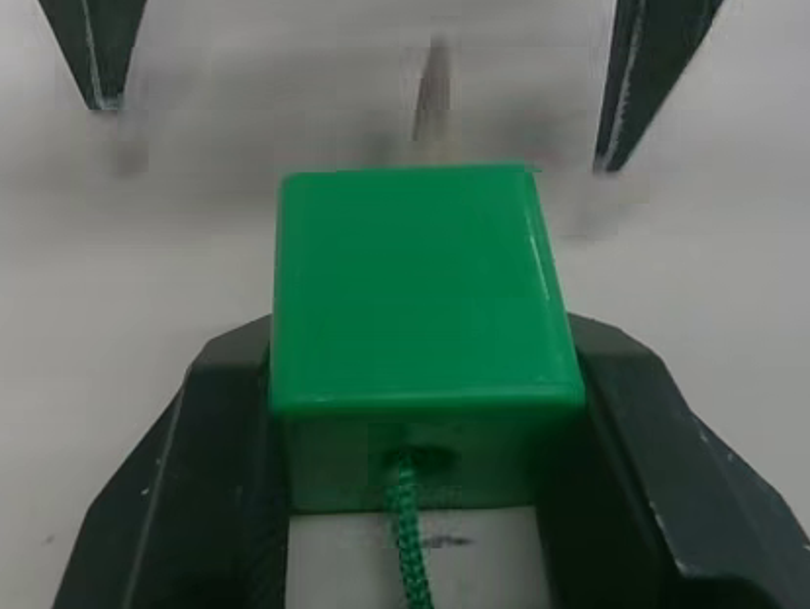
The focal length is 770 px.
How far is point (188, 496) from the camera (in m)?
0.062
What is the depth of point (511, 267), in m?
0.077
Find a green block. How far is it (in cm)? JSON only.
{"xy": [421, 335], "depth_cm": 7.2}
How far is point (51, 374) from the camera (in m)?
0.106
